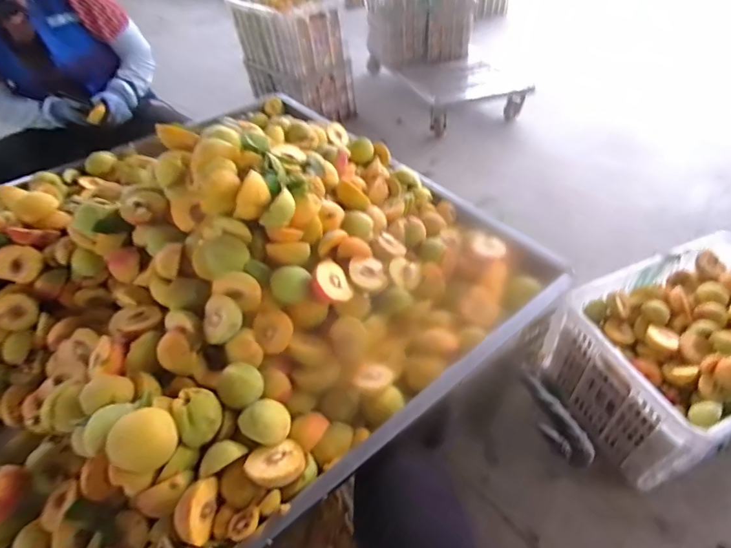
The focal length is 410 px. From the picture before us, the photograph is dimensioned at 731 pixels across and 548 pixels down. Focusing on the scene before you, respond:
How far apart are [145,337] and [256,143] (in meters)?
0.36

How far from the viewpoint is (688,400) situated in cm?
76.7

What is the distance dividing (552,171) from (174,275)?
174.4 cm

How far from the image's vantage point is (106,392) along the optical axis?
516mm

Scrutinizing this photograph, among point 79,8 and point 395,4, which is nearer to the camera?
point 79,8

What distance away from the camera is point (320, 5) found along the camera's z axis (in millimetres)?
1805

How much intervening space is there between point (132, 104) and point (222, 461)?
1.22 m

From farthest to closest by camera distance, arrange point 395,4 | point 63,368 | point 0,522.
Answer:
point 395,4 > point 63,368 > point 0,522

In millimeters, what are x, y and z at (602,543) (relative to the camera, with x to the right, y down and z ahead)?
(468, 530, 772)

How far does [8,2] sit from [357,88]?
4.838ft

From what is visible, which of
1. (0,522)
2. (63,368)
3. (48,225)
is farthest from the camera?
(48,225)

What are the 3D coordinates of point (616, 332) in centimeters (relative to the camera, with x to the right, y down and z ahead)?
(56.1, 13.0, 87.1)

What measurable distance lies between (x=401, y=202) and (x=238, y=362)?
0.45 metres

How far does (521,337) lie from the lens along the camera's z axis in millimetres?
885

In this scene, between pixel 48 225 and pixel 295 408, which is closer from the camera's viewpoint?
pixel 295 408

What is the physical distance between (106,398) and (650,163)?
6.832 ft

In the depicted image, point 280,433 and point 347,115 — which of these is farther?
point 347,115

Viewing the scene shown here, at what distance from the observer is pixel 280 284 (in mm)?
607

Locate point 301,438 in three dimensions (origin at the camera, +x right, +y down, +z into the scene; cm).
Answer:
(-7.9, 20.8, 53.0)

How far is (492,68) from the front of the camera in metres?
2.25

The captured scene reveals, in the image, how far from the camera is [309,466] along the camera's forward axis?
0.51 m

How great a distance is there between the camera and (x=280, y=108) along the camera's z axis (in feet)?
4.41

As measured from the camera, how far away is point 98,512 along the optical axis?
1.649 feet
